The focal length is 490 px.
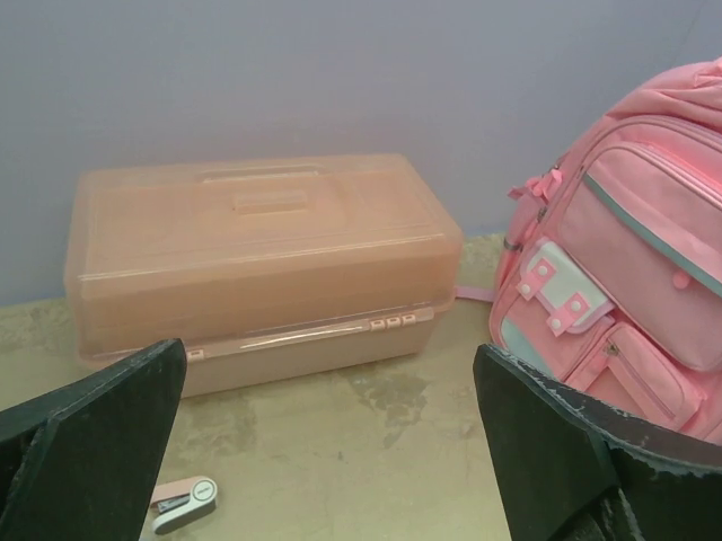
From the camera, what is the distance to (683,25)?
77.7cm

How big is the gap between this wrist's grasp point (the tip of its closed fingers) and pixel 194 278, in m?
0.336

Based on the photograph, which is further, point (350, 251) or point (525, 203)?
point (525, 203)

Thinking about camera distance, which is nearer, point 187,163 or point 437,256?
point 437,256

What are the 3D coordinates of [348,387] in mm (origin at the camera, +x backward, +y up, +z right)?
(-627, -150, -17)

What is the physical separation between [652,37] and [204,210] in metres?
0.744

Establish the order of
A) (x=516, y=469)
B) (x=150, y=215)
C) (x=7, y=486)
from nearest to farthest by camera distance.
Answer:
(x=7, y=486), (x=516, y=469), (x=150, y=215)

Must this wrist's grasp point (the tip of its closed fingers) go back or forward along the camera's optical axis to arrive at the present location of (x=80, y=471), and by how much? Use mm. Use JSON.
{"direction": "back", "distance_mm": 58}

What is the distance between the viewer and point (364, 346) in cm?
60.2

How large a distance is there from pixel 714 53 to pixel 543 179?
0.433 metres

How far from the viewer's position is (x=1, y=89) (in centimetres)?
48.8

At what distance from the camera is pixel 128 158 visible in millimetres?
584

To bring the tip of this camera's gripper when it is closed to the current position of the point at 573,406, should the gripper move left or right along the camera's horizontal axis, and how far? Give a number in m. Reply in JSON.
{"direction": "right", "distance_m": 0.051}

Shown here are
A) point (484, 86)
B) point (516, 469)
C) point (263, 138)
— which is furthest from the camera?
point (484, 86)

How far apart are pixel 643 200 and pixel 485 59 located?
0.321 m

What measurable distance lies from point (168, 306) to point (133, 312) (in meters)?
0.031

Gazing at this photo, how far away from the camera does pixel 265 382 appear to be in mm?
613

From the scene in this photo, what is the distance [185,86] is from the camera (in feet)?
1.818

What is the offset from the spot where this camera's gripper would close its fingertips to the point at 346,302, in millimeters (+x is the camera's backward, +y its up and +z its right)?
(-390, -10, -6)

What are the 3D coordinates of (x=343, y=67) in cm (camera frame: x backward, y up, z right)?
(-61.1, 25.6, -2.2)

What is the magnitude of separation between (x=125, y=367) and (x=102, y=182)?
1.595 ft

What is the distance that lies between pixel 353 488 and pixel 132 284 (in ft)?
1.034

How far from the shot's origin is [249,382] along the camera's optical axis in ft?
1.945

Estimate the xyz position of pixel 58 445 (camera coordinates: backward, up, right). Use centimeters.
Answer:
(-8.3, -3.1, -5.3)

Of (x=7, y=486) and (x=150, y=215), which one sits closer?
(x=7, y=486)

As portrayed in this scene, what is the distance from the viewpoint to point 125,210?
49.3 centimetres

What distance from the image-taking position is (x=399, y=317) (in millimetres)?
575
